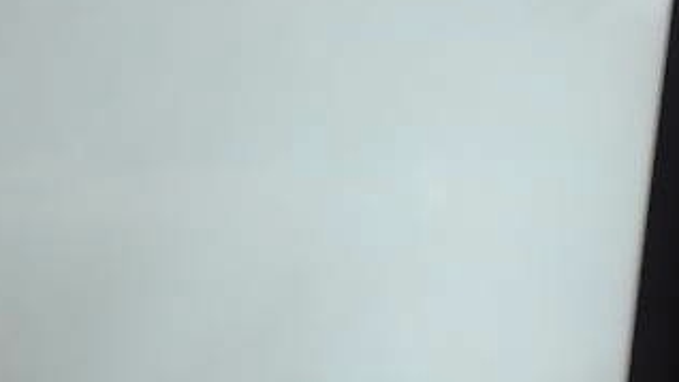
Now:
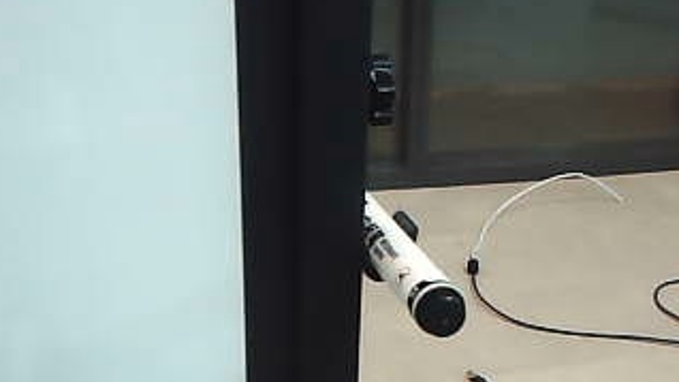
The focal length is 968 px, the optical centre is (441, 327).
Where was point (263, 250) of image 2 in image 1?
[648, 342]
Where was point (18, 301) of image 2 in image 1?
[418, 374]
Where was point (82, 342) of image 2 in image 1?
out of view
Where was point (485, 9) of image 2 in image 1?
out of view
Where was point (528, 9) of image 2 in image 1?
out of view
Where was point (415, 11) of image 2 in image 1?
out of view
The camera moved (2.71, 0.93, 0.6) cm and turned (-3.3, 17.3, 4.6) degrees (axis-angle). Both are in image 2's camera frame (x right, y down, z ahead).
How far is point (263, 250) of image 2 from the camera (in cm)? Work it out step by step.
Same point in image 1: (648, 342)
Lens distortion: small
With the camera's turn undone = (648, 342) rotated by (3.3, -17.3, -4.6) degrees = (351, 281)
Parallax in x = 351 - 263 = 88 px
Pixels from centre = 351 - 441 = -90 px
Depth = (focal length × move right - pixels from centre × move ahead) / parallax = (968 × 2.71 - (-90) × 0.6) / 88 = (2623.28 - (-54)) / 88 = 2677.28 / 88 = 30.4 cm
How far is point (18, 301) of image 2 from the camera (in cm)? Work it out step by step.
Same point in image 1: (418, 374)
Lens distortion: small
With the camera's turn undone = (418, 374) rotated by (3.3, -17.3, -4.6) degrees = (116, 333)
Parallax in x = 116 - 18 = 98 px
Pixels from centre = 116 - 441 = -325 px
Depth = (focal length × move right - pixels from centre × move ahead) / parallax = (968 × 2.71 - (-325) × 0.6) / 98 = (2623.28 - (-195)) / 98 = 2818.28 / 98 = 28.8 cm
